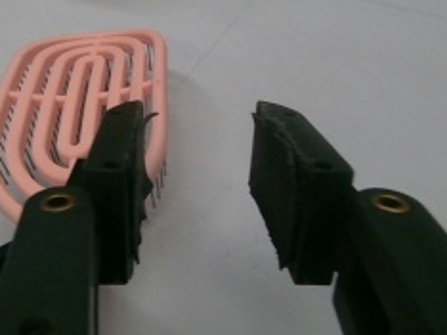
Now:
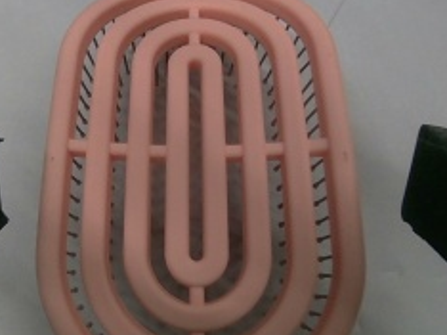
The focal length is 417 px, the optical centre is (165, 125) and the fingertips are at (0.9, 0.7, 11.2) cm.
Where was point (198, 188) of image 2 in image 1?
[83, 119]
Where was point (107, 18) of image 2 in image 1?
[43, 47]
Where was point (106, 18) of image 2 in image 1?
[41, 47]
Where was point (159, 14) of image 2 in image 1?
[75, 45]
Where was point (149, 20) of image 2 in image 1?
[69, 47]
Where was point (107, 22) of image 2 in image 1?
[43, 48]
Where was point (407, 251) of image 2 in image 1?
[236, 175]
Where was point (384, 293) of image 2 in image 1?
[220, 198]
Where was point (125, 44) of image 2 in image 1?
[52, 57]
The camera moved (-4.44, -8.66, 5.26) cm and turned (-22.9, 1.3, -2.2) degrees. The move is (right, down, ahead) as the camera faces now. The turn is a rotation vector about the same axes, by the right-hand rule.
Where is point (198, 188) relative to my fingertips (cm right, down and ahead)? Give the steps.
Match in image 1: (83, 119)
Lens distortion: small
Corrected for the turn = (83, 119) rotated by (22.9, -1.3, 2.2) degrees = (69, -63)
Disparity in y = -63 - 188 = -251 px
Pixels from centre = -63 - 125 = -188 px
Depth = (focal length · move down - pixels from centre · move ahead) / disparity = (417 · (-8.66) - (-188) · 5.26) / (-251) = (-3611.22 - (-988.88)) / (-251) = -2622.34 / (-251) = 10.4 cm
Right of the camera = (x - centre x) · depth / focal length = (198 - 165) · 10.4 / 417 = 0.8 cm
Down from the camera = (y - centre y) · depth / focal length = (188 - 125) · 10.4 / 417 = 1.6 cm
From the fingertips = (right, down, depth) - fingertips = (0.8, 1.6, 10.4) - (0.9, 0.7, 11.2) = (-0.1, 0.9, -0.8) cm
Between the fingers? yes
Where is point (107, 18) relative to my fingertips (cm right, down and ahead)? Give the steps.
Match in image 1: (43, 47)
Lens distortion: small
Corrected for the turn = (43, 47) rotated by (22.9, -1.3, 2.2) degrees = (17, -159)
Disparity in y = -159 - 18 = -177 px
Pixels from centre = -159 - 125 = -284 px
Depth = (focal length · move down - pixels from centre · move ahead) / disparity = (417 · (-8.66) - (-284) · 5.26) / (-177) = (-3611.22 - (-1493.84)) / (-177) = -2117.38 / (-177) = 12.0 cm
Right of the camera = (x - centre x) · depth / focal length = (107 - 165) · 12.0 / 417 = -1.7 cm
Down from the camera = (y - centre y) · depth / focal length = (18 - 125) · 12.0 / 417 = -3.1 cm
From the fingertips = (right, down, depth) - fingertips = (-1.7, -3.1, 12.0) - (0.9, 0.7, 11.2) = (-2.6, -3.8, 0.8) cm
Between the fingers? no
